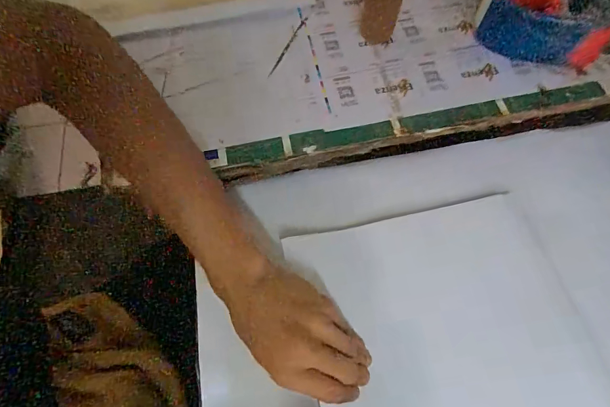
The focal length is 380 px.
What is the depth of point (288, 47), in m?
0.465
